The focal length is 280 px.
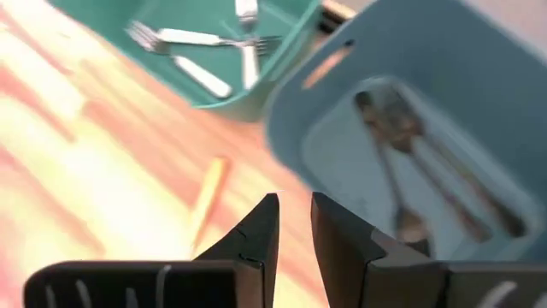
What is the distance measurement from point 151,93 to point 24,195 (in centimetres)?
23.0

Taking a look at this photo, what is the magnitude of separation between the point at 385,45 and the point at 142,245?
35.7 cm

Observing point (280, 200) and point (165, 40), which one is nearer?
point (280, 200)

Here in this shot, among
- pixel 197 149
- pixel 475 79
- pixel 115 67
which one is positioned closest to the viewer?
pixel 475 79

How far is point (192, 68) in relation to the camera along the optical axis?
0.358 meters

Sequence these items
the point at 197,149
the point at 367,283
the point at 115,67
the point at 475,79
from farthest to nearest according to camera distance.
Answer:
the point at 115,67
the point at 197,149
the point at 475,79
the point at 367,283

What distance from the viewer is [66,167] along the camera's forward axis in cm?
37.9

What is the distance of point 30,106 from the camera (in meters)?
0.405

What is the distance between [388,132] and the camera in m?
0.311

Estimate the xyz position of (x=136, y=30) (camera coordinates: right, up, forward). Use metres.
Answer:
(-0.187, 0.172, 0.379)

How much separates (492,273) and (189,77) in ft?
1.234

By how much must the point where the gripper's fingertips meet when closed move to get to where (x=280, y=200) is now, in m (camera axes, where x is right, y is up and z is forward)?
(-0.001, -0.033, 0.214)

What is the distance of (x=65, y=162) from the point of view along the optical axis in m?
0.380

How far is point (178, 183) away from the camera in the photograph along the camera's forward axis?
1.142 ft

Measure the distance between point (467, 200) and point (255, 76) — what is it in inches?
10.75

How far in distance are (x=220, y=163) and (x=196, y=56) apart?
0.150 m

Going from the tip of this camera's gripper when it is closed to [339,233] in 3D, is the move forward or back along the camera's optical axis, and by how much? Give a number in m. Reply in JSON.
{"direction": "back", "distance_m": 0.030}

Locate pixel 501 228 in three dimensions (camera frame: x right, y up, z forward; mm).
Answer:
(232, -74, 279)

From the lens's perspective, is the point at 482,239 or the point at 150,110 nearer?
the point at 482,239

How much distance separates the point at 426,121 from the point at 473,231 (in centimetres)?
12.3

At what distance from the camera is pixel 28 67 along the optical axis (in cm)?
41.6

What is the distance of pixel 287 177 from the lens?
1.070 ft

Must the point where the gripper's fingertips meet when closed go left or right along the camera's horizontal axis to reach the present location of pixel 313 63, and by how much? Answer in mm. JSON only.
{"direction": "right", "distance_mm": 23}

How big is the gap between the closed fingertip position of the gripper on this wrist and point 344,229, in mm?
34

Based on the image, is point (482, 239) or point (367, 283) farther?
point (482, 239)

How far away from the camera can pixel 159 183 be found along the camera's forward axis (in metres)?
0.352

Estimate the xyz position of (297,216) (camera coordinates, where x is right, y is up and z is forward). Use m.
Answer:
(0.029, -0.070, 0.318)
